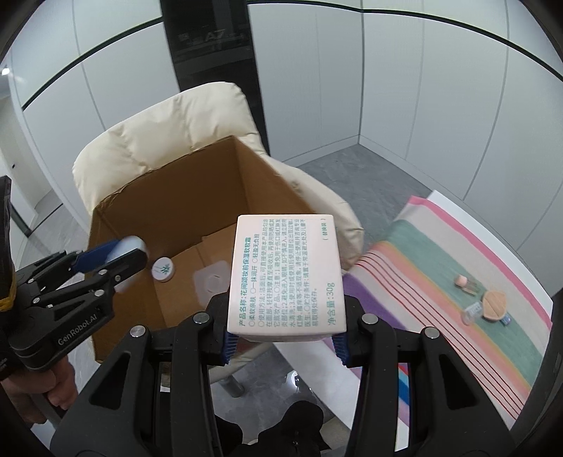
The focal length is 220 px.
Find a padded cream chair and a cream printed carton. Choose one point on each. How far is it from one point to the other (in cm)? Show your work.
Padded cream chair: at (169, 130), depth ≈ 46.3 cm
Cream printed carton: at (287, 274), depth ≈ 7.8 cm
Gap in the image plane ≈ 38.4 cm
Depth gap = 46.3 - 7.8 = 38.5 cm
Straight-line distance = √(gap in the image plane² + depth gap²) = √(38.4² + 38.5²) = 54.4 cm
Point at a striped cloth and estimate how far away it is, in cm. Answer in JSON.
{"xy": [440, 264], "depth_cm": 33.7}
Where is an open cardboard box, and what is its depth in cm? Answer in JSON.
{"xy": [169, 204], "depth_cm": 36.9}
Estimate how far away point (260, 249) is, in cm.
8.2
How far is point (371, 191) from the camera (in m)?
1.156
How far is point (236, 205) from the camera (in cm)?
47.1
